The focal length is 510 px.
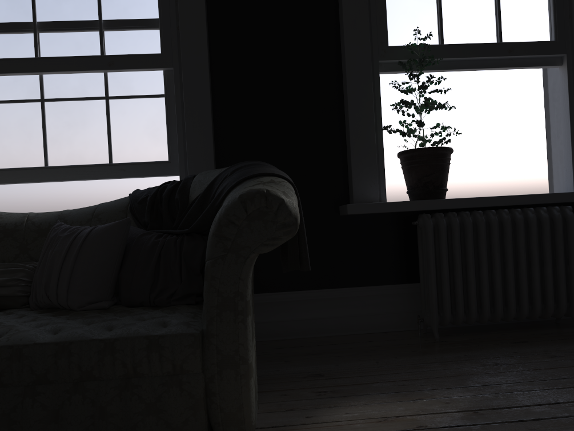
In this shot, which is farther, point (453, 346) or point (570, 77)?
point (570, 77)

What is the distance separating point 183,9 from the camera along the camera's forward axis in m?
3.42

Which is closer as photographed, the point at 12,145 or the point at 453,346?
the point at 453,346

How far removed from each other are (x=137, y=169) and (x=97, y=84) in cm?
64

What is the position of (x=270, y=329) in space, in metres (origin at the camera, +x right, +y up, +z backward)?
(-0.12, -0.79, -3.51)

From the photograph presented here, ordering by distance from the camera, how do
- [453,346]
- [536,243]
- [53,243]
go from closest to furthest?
[53,243] → [453,346] → [536,243]

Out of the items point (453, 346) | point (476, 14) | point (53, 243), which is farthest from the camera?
point (476, 14)

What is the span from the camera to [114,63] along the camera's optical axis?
11.2 ft

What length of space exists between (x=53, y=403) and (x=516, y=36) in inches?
144

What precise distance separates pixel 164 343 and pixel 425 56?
2475 millimetres

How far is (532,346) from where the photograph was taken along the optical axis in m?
2.97

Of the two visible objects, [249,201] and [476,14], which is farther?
[476,14]

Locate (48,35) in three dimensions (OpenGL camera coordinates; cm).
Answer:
(-159, 120, -342)

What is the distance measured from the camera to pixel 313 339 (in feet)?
11.4

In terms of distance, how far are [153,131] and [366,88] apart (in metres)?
1.50

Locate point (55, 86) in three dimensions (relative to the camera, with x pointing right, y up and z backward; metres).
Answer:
(-1.57, 0.88, -3.46)

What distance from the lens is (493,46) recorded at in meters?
3.60

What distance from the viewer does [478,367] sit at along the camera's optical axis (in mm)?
2625

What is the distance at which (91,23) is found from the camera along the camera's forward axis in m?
3.44

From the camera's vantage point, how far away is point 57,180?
343 centimetres

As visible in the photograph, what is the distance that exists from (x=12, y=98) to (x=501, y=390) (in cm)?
344

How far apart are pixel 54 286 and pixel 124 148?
4.40ft

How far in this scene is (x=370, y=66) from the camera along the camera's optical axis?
3.50m
